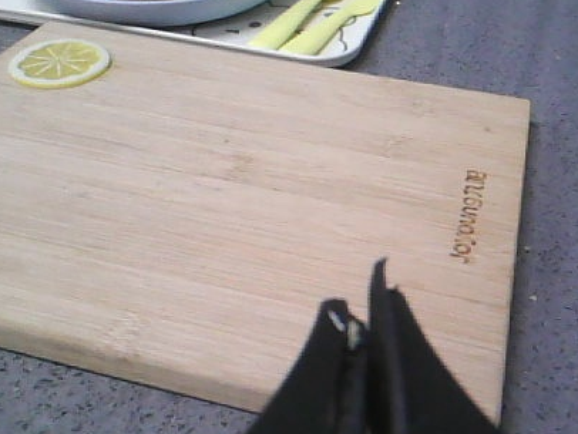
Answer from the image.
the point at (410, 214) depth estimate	0.334 m
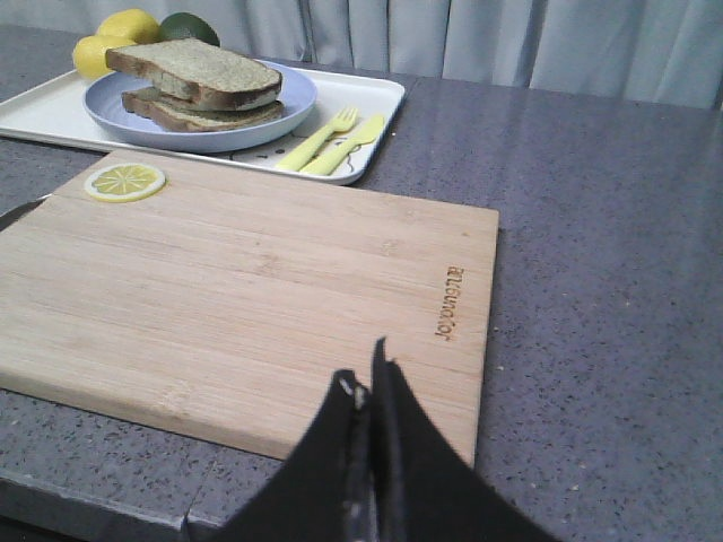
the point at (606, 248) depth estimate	0.424 m
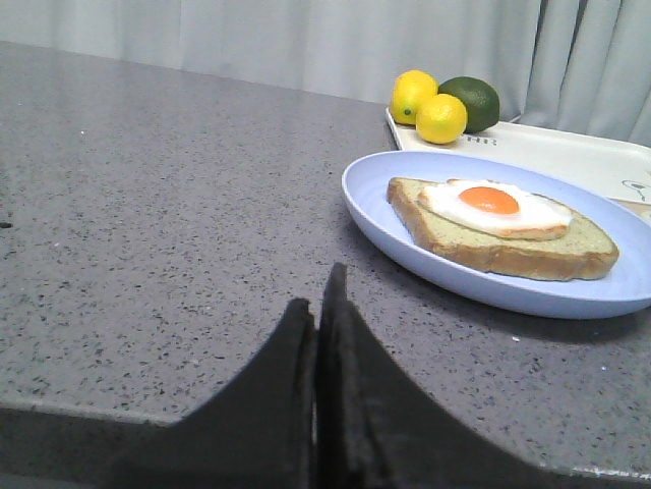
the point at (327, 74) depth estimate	0.766 m
